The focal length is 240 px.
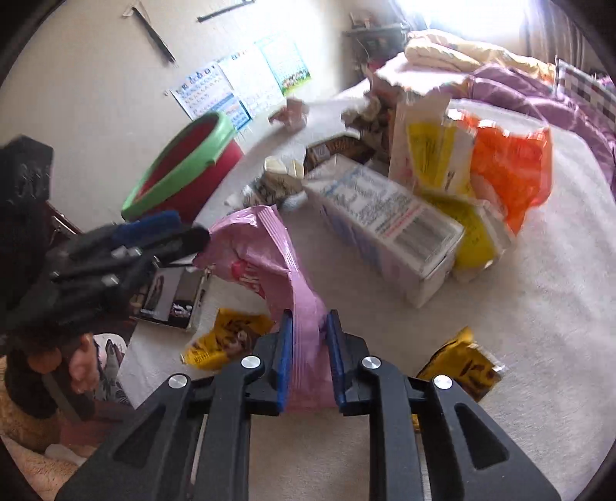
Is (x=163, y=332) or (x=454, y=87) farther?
(x=454, y=87)

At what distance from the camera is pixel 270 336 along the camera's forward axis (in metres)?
0.098

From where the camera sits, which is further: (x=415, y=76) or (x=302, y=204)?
(x=415, y=76)

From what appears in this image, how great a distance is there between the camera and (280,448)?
0.123 metres

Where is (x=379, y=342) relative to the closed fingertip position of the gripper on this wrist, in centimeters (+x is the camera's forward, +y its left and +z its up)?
(1.2, -4.4, -1.6)

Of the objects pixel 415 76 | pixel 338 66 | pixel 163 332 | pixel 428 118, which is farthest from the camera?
pixel 338 66

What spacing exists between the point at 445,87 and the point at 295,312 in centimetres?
102.7

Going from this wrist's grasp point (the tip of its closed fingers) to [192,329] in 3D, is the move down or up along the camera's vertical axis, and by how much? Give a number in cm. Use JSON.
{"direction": "down", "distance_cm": 2.8}

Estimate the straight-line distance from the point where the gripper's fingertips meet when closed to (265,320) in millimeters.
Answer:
46

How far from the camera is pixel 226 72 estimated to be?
120.3cm

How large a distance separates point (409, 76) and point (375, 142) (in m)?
1.433

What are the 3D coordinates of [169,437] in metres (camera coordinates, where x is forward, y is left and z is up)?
(0.040, 0.036, -0.046)

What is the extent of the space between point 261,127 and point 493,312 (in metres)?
1.946

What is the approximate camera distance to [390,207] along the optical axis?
126mm

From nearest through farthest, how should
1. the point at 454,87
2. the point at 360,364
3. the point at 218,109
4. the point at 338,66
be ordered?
the point at 360,364, the point at 454,87, the point at 218,109, the point at 338,66

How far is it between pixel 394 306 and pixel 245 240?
10.6 centimetres

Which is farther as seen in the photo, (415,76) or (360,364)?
(415,76)

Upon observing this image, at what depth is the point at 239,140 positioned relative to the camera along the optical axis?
5.130 ft

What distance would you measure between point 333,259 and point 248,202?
100 millimetres

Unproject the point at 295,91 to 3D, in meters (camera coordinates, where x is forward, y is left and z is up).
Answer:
(1.702, 0.119, 1.482)

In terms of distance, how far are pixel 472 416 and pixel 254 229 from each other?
0.464ft

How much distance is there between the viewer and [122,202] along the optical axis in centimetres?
110.8

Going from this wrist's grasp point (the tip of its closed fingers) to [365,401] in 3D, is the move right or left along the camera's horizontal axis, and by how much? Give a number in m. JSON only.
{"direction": "right", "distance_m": 0.017}

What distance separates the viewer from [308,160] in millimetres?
195

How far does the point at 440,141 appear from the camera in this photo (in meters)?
0.110

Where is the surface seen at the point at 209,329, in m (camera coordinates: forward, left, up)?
(0.193, 0.089, -0.062)

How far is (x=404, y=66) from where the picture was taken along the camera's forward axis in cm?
112.7
